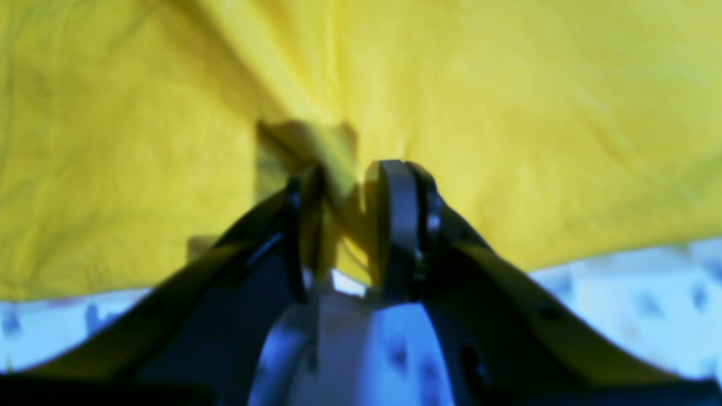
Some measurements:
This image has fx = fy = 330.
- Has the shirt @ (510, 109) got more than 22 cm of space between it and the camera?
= no
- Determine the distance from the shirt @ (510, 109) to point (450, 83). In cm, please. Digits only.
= 2.4
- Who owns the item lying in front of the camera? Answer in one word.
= Unknown
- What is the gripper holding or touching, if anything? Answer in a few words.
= A fold of yellow fabric
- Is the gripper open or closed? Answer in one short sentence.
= The gripper is nearly closed, with a small gap between its fingertips.
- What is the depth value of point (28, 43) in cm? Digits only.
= 13.2
